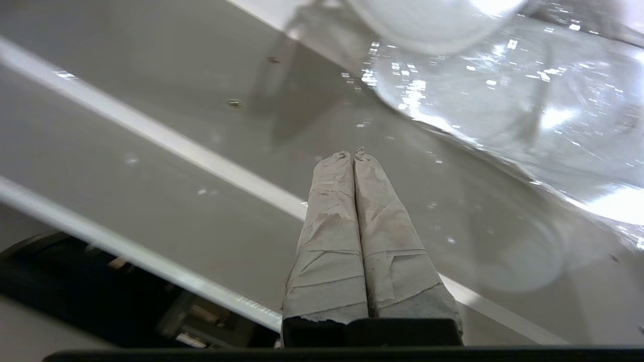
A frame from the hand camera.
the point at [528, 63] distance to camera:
188 mm.
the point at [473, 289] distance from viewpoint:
202 mm.
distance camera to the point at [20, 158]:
140 mm.
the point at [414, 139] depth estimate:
239 mm.
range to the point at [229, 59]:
208 mm.
